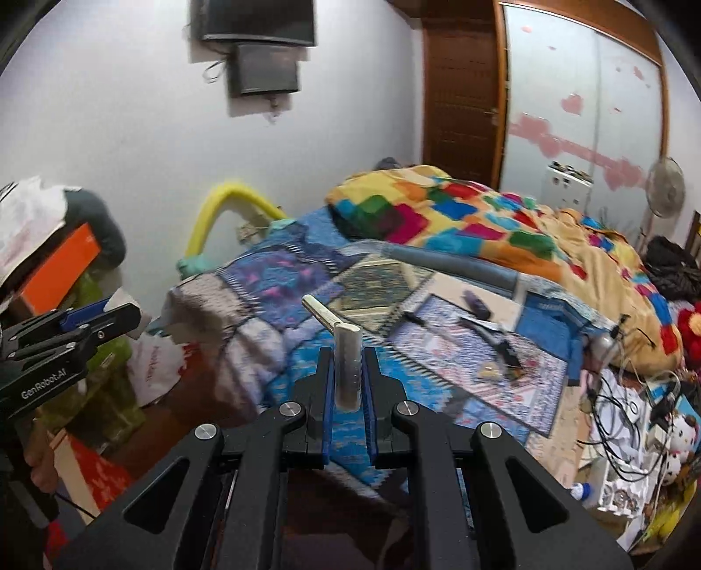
Need to know the nearer one: the flat silver tube near x=346, y=351 or the colourful blanket near x=460, y=215.
Answer:
flat silver tube
So how far is the colourful blanket near x=460, y=215 from the flat silver tube near x=346, y=351, in cm?
Answer:
82.8
Range to point x=290, y=112, in cm?
Answer:
123.3
Depth estimate for point x=428, y=305, please. Answer in cm.
Answer:
50.2
Length of the straight line joining point x=554, y=366 and point x=282, y=222, in cm?
Answer:
90.3
distance from camera to point x=282, y=222, in cm?
Answer:
93.0
Estimate the real-world distance between point x=290, y=112 and point x=279, y=426. Answer in cm.
Answer:
156.5
